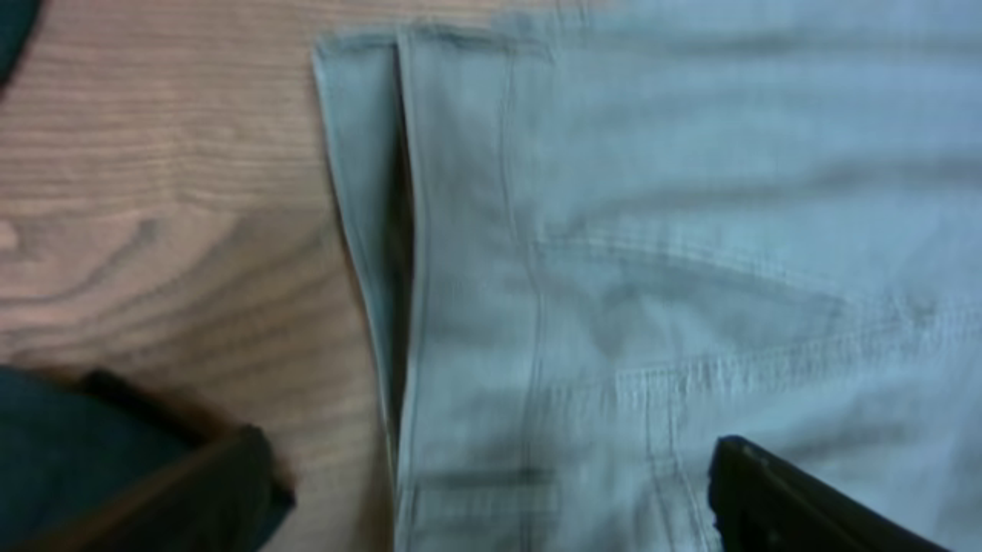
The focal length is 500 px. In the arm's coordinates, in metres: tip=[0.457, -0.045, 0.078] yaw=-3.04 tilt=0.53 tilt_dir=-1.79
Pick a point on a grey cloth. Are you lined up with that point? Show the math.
Grey cloth: pixel (694, 163)
Where the gripper would land: (447, 380)
Error right in the image ~ 0.098 m
Error up in the image ~ 0.084 m
Image right, in the arm's axes = (cos(yaw), sin(yaw)) = (cos(-3.04), sin(-3.04)) = (-0.995, -0.101)
Image up, in the arm's axes = (-sin(yaw), cos(yaw)) = (0.101, -0.995)
Move = error right * image right + error up * image up = 0.098 * (-0.995, -0.101) + 0.084 * (0.101, -0.995) = (-0.089, -0.093) m
New position = tip + move = (0.457, -0.045) + (-0.089, -0.093) = (0.368, -0.138) m
Length of the move = sqrt((-0.089)**2 + (-0.093)**2) = 0.129 m
Lined up (within 0.02 m)? 0.129 >= 0.02, so no
